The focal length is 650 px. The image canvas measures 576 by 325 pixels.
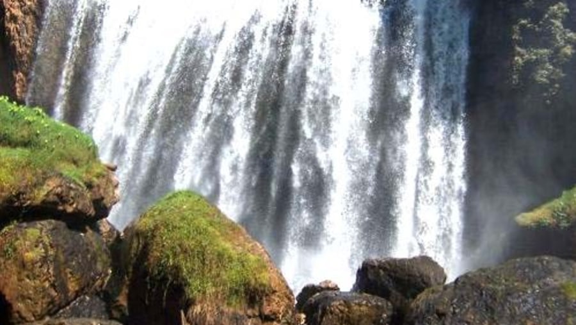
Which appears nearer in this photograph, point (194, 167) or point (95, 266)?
point (95, 266)

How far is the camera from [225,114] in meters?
19.9

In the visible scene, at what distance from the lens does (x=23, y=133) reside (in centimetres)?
1224

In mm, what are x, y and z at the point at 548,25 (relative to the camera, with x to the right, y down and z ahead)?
(7294, -3840, 18297)

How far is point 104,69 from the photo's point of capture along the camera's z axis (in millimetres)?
22188

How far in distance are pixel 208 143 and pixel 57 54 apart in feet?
23.1

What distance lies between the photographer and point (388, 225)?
17656mm

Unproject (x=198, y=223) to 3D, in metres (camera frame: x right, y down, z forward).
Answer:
(-1.45, 0.99, 10.58)

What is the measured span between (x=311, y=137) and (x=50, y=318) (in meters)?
10.4

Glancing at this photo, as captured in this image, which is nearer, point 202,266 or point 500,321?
point 500,321

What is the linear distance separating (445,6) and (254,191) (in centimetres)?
858

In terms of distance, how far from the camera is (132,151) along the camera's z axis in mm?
20172

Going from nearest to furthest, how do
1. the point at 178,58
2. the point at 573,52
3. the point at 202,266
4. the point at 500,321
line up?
the point at 500,321
the point at 202,266
the point at 573,52
the point at 178,58

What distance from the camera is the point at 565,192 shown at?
15.9m

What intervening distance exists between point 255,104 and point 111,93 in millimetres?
5140

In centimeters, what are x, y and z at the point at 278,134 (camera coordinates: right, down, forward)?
(-28, -82, 1947)

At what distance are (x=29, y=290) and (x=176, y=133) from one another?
10.4 metres

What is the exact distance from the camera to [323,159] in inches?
736

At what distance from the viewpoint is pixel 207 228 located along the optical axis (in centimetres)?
1053

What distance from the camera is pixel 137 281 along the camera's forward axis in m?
10.7

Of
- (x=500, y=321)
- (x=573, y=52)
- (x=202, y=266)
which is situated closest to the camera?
(x=500, y=321)

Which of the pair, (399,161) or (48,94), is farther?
(48,94)

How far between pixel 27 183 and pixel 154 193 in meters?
7.95
